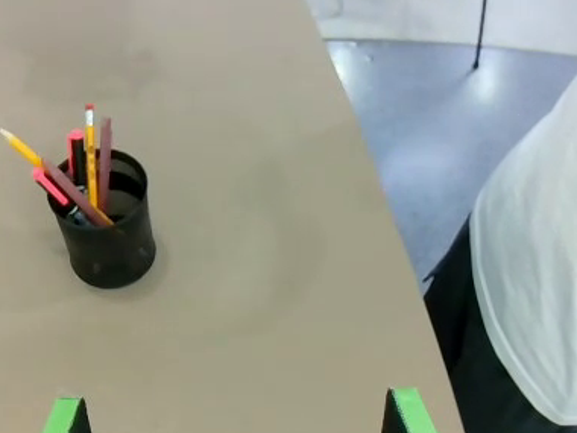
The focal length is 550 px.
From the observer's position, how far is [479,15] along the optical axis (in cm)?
264.0

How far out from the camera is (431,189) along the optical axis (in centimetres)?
187.2

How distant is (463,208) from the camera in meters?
1.837

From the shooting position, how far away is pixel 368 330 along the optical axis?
489mm

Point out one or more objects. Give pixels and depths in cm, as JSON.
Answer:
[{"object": "pen holder", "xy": [107, 240], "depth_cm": 42.0}]

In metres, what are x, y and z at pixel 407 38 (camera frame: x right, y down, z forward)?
(0.551, -0.806, 2.392)

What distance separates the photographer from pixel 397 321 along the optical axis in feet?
1.634

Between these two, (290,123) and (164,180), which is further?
(290,123)

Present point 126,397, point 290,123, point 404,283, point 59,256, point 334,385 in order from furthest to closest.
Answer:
1. point 290,123
2. point 404,283
3. point 59,256
4. point 334,385
5. point 126,397

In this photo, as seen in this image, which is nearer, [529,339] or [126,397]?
[126,397]

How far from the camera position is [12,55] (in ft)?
2.135

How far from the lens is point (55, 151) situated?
564mm

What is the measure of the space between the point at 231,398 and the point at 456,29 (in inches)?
98.21

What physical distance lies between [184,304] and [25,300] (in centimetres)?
14.8

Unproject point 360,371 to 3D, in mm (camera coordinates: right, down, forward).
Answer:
(64, 133, 465)

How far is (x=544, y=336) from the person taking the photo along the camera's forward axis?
1.863ft

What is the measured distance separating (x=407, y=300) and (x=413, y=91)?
1.803m

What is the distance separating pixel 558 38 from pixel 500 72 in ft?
2.180
